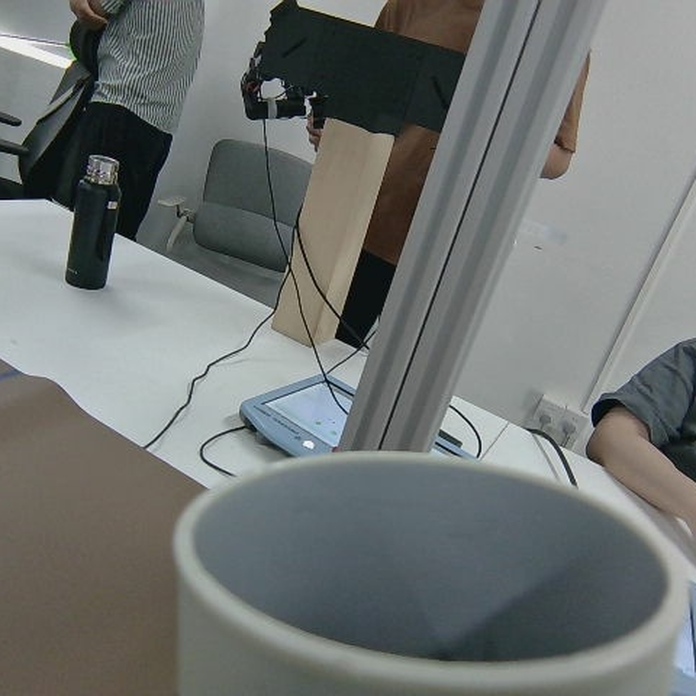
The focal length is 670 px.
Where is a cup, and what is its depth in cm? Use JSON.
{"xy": [353, 573], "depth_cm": 15.0}
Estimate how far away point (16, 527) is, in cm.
50.4
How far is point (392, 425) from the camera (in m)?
0.471
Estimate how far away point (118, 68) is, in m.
2.166
